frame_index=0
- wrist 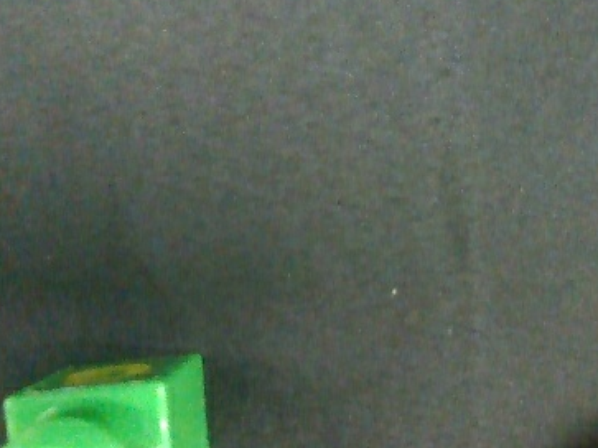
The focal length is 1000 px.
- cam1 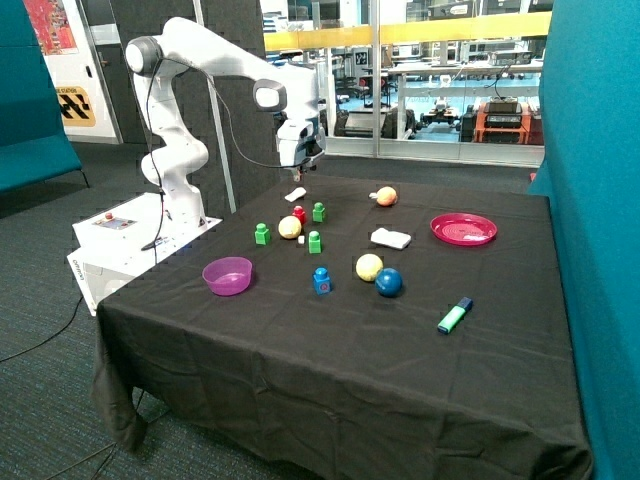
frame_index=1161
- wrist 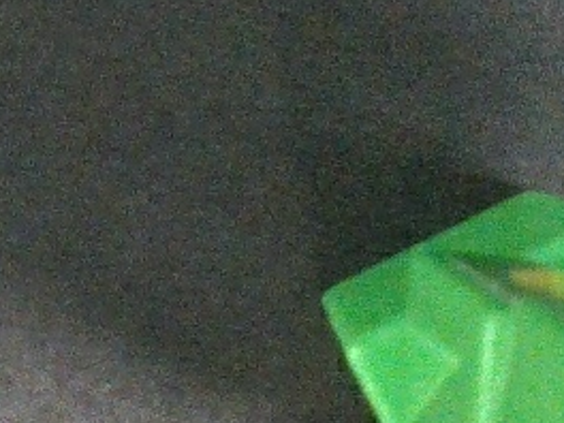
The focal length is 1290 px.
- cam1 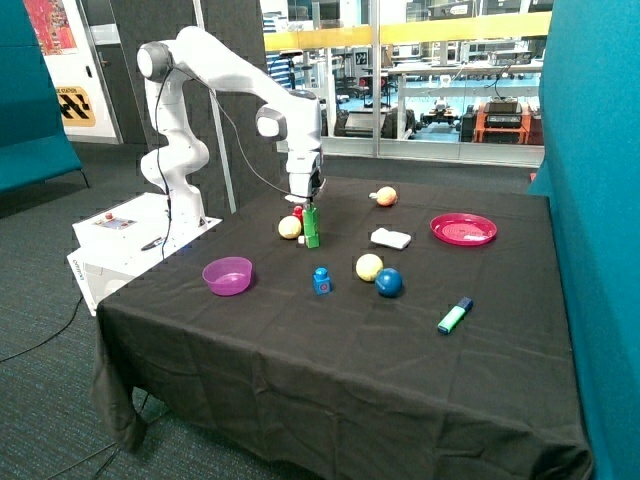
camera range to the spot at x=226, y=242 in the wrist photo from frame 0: 23.3cm.
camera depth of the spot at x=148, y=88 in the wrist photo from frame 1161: 16.9cm.
